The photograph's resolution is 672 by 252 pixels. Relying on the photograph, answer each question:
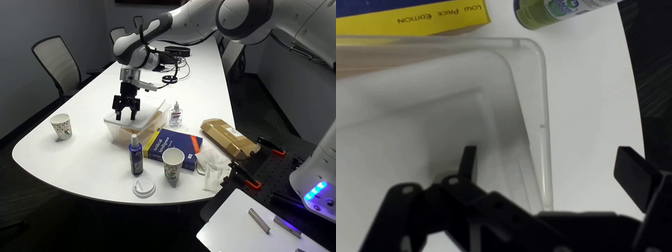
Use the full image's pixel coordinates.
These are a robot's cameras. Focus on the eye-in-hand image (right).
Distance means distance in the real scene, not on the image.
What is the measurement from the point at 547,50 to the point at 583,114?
112mm

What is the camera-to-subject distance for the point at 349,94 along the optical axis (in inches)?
5.11

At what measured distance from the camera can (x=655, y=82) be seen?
1.724 m

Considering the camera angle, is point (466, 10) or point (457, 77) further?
point (466, 10)

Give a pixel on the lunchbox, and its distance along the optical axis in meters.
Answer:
[546,111], 0.201 meters

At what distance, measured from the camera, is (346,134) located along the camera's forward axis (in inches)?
5.18

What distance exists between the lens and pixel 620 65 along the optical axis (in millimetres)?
415

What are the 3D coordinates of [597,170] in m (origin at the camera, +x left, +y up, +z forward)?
(-0.150, -0.072, 0.414)

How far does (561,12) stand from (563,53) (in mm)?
99

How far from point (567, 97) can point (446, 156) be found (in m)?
0.250

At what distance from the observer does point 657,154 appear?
1.837 meters

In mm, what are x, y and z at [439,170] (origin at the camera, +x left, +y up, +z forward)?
(39, -26, 153)

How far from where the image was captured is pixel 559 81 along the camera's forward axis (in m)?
0.353

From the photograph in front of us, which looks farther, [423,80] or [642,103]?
[642,103]

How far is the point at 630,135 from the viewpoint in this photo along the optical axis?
44.7 centimetres

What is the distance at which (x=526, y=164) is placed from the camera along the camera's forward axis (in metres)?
0.177

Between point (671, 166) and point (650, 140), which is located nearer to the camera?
point (650, 140)

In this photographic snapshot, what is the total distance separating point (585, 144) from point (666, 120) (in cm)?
176.2
